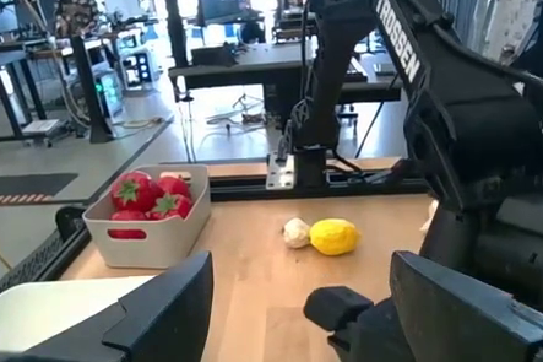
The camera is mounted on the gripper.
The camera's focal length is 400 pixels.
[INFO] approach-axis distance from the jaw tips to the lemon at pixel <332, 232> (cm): 39
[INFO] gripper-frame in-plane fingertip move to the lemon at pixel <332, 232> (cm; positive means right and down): [+7, +16]
